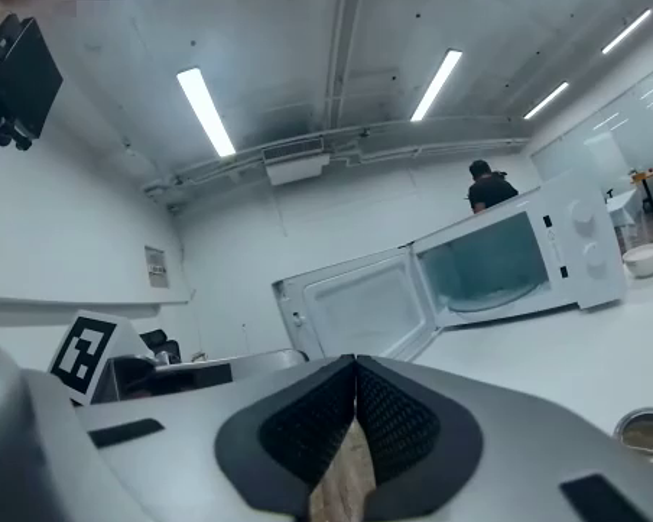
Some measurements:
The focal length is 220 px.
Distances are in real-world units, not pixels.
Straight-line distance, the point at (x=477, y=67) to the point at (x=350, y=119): 2.27 m.
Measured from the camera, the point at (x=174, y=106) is 1.87 m away.
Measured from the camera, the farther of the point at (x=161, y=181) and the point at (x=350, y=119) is the point at (x=350, y=119).
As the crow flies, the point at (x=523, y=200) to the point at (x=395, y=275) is 0.32 m.
